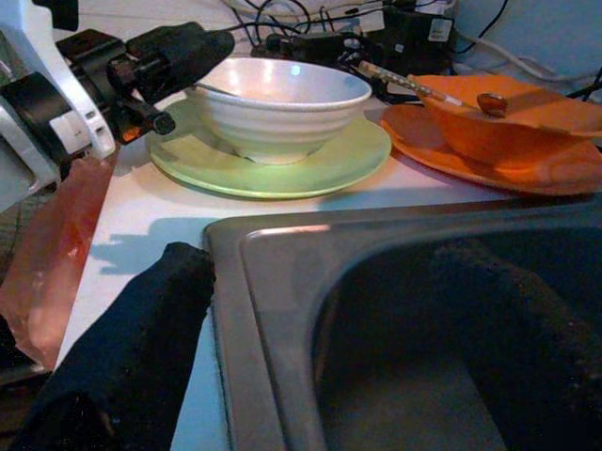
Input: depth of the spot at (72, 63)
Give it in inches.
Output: 8.2 inches
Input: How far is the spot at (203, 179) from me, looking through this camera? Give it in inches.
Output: 11.0 inches
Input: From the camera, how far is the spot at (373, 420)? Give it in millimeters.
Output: 303 millimeters
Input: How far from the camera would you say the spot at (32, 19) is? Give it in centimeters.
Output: 18.7 centimeters
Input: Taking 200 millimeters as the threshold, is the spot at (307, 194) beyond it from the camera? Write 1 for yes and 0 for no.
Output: 1
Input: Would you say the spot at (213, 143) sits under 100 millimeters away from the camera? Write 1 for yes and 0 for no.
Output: 0
